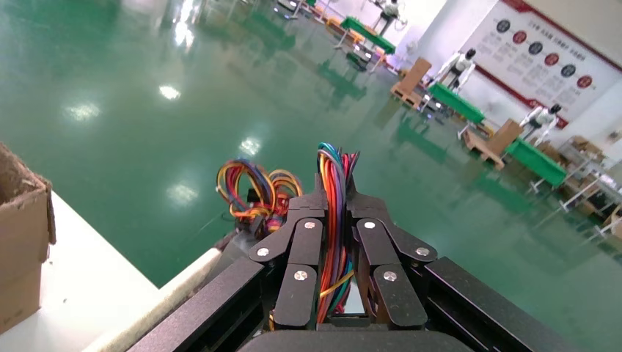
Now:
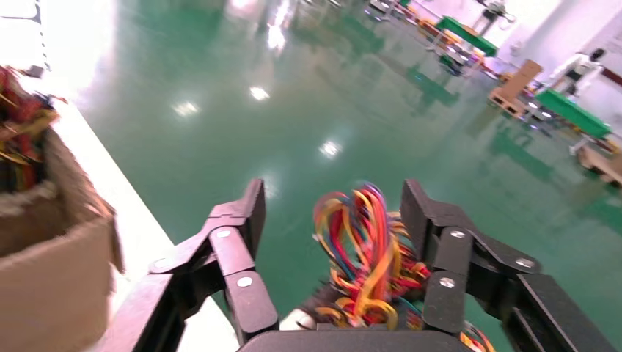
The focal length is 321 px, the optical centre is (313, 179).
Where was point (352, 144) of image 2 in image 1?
[271, 139]
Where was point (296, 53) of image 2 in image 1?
[206, 51]
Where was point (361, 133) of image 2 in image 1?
[277, 128]
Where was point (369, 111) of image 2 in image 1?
[283, 107]
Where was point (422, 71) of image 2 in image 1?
[332, 68]
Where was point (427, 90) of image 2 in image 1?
[338, 85]
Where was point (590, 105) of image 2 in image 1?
[469, 96]
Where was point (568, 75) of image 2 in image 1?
[451, 70]
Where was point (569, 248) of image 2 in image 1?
[458, 215]
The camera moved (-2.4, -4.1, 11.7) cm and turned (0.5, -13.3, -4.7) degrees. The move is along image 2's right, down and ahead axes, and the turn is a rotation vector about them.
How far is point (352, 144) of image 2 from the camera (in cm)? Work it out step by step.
Same point in image 1: (271, 139)
Lens distortion: small
Corrected for the turn = (271, 139) rotated by (-0.5, 13.3, 4.7) degrees = (349, 142)
Disparity in x = 349 − 352 = -3 px, too small to triangulate
Depth ≈ 241.1 cm
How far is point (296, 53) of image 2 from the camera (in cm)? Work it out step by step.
Same point in image 1: (206, 51)
Lens distortion: small
Corrected for the turn = (206, 51) rotated by (-0.5, 13.3, 4.7) degrees = (294, 55)
Disparity in x = 294 − 296 = -2 px, too small to triangulate
Depth ≈ 325.9 cm
